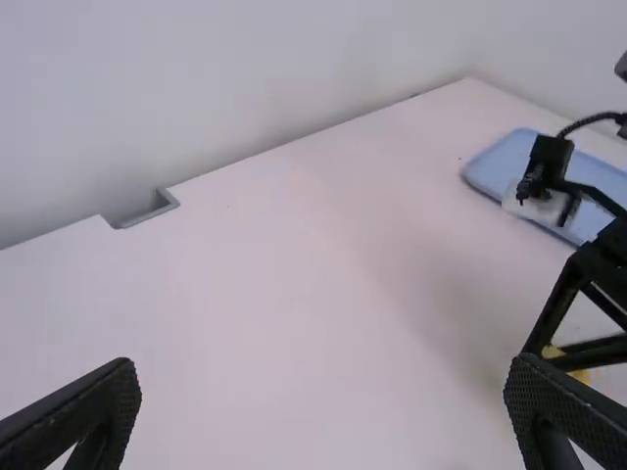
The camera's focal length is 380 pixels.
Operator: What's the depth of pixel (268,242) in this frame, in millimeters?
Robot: Approximately 362 millimeters.
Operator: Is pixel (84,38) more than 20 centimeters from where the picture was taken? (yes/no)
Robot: Yes.
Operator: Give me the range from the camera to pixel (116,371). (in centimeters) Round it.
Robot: 8 centimeters or so.
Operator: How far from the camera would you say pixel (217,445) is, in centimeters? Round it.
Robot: Depth: 23 centimeters.
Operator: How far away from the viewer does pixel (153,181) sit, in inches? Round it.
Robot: It's about 16 inches away.
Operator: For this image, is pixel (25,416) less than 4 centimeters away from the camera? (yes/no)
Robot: No.
